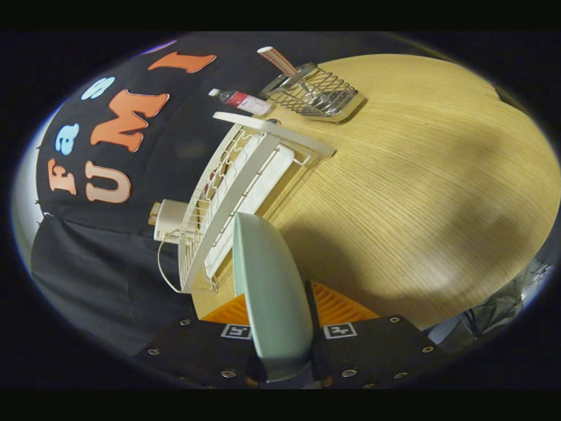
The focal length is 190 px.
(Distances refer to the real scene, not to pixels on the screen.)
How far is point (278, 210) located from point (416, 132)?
198 mm

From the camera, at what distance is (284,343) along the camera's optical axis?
61 millimetres

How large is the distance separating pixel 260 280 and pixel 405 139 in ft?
0.56

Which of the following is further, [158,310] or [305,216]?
[158,310]

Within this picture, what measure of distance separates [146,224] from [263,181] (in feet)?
3.02

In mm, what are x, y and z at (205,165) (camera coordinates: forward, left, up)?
(744, 313, 218)

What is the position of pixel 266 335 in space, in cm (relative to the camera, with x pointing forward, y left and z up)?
(6.3, 0.6, -5.9)

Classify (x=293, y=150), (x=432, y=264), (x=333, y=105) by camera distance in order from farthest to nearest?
1. (x=293, y=150)
2. (x=333, y=105)
3. (x=432, y=264)

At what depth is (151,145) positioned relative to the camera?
59.9 centimetres

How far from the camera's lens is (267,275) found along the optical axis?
0.09 meters

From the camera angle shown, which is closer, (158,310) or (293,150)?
(293,150)

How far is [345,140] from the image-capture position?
0.19m

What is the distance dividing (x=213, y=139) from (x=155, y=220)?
1.384 feet

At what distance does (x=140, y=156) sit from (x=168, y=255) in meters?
0.72

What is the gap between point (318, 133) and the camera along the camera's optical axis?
237 millimetres

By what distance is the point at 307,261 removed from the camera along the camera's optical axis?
18.8 cm

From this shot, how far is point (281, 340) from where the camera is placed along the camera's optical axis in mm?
62

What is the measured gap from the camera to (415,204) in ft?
0.38

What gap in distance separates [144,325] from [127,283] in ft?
0.96

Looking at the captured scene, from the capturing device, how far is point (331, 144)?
0.697 ft

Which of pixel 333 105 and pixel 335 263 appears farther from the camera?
pixel 333 105

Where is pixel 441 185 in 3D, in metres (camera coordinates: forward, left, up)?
(0.101, -0.116, 0.023)

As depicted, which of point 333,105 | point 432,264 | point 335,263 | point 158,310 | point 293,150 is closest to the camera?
point 432,264
